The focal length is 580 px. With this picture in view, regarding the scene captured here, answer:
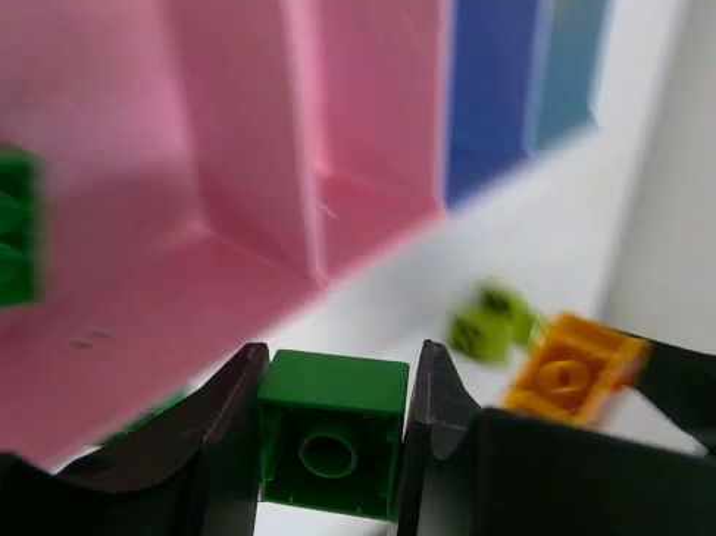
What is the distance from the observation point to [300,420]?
0.126 meters

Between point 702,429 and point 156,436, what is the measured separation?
0.881 feet

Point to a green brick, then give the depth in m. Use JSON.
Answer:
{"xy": [328, 435], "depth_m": 0.119}

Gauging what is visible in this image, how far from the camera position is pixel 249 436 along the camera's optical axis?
0.109 meters

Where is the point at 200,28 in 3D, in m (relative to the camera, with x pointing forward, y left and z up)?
(0.203, 0.055, 0.084)

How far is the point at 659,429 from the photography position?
2.702 feet

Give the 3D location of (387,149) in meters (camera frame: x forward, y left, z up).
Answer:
(0.267, -0.013, 0.054)

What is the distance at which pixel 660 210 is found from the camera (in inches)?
29.26

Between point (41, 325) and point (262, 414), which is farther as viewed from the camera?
point (41, 325)

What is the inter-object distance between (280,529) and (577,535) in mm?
379

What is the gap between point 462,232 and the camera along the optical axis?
16.36 inches

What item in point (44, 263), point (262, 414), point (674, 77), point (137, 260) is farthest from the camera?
point (674, 77)

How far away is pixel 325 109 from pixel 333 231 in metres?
0.066

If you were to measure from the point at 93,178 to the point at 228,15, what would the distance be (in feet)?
0.248

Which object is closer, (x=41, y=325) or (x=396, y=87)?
(x=41, y=325)

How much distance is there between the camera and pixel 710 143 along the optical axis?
685 millimetres

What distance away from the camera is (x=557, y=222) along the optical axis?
20.89 inches

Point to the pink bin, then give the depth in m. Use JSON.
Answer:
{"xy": [138, 115], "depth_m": 0.212}

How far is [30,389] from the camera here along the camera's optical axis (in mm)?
175
